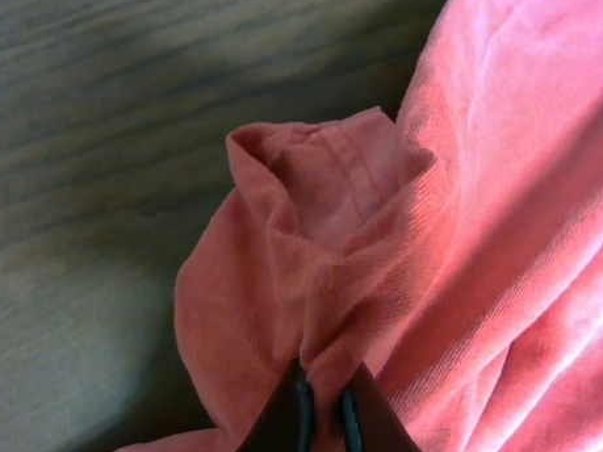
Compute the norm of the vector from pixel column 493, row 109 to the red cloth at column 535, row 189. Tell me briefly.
Just about 4 centimetres.
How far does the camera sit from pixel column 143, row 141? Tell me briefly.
Approximately 18 centimetres.
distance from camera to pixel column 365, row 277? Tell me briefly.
Estimated at 11 centimetres.
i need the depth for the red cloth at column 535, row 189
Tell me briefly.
Close to 18 centimetres.
